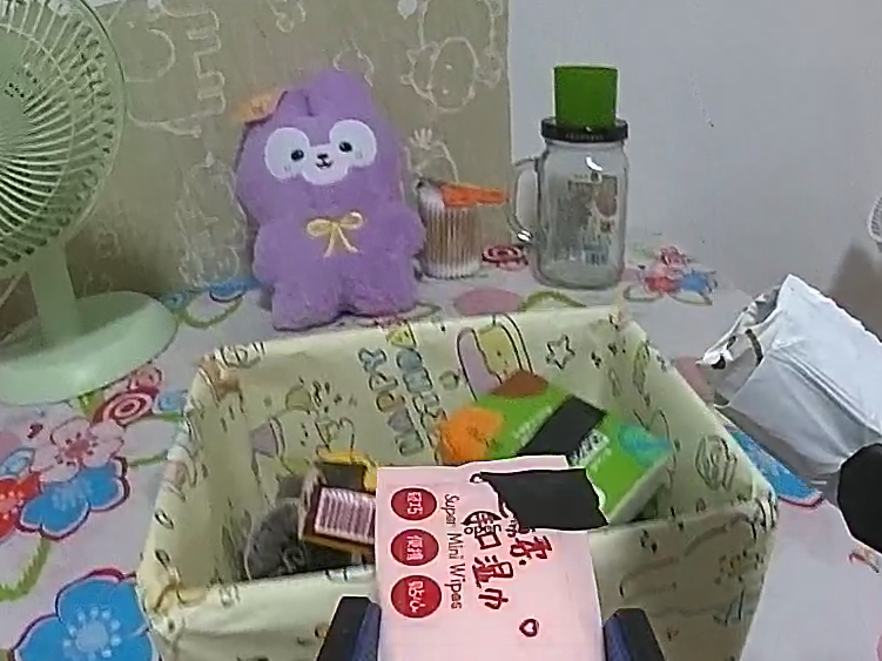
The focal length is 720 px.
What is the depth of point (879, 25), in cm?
66.9
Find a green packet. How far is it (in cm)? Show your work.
Pixel: (527, 417)
Edge pixels: (463, 407), (660, 482)
Span in pixels = √((660 - 463)² + (482 - 407)²) = 211 px
True span ≈ 7.7 cm
Distance from the camera = focal length · true span / span in pixels = 720 · 7.7 / 211 = 26.3 cm
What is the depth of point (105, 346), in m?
0.498
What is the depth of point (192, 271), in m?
0.636
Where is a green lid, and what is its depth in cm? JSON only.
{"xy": [586, 88], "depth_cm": 51.7}
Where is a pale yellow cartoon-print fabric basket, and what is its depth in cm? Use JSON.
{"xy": [267, 406], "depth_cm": 31.6}
